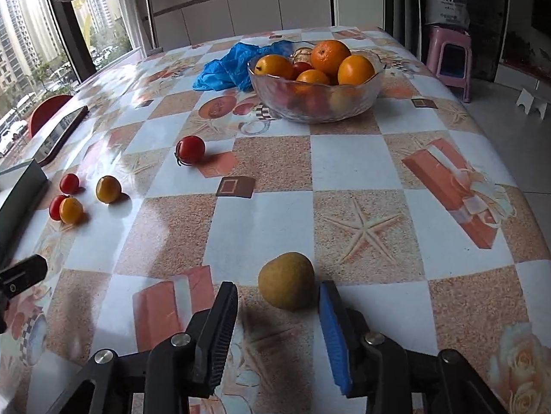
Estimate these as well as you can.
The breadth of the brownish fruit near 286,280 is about 2.7 cm.
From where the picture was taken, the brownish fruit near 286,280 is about 11.4 cm away.
